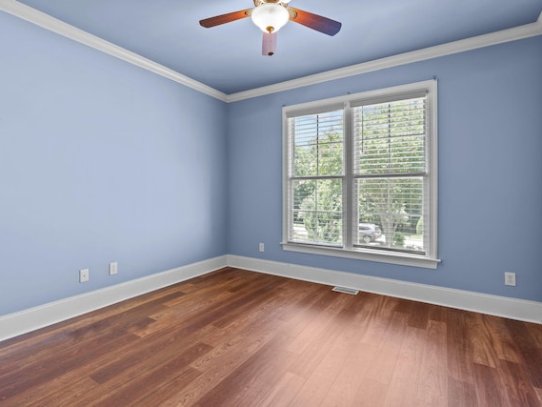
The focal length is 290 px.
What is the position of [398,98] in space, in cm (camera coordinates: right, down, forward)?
(140, -115, 325)

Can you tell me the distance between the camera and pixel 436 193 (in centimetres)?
308

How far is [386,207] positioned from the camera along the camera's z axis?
3.36 meters

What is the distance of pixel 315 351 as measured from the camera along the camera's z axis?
7.06 ft

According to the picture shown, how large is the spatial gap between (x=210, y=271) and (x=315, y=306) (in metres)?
1.81

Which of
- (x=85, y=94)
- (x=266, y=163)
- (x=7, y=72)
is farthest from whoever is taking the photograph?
(x=266, y=163)

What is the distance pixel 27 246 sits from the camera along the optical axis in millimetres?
2362

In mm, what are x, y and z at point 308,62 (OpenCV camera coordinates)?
(422, -1624, 3379)

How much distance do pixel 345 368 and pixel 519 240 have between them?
2.10m

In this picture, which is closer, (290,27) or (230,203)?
(290,27)

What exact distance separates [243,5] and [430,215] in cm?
267

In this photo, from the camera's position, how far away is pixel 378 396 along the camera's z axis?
1677 mm

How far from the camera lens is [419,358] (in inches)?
81.2

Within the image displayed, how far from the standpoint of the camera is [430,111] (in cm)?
311

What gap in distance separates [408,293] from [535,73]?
93.2 inches

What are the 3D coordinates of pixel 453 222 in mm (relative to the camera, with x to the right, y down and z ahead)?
(1852, 194, 3018)

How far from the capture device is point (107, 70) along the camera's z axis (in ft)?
9.61

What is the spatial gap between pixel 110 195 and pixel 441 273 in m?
3.51

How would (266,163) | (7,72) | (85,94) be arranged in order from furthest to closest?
(266,163)
(85,94)
(7,72)

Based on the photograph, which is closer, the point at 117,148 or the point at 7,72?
the point at 7,72

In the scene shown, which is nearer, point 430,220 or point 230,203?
point 430,220

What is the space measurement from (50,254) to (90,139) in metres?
1.11

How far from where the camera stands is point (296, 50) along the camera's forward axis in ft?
10.1
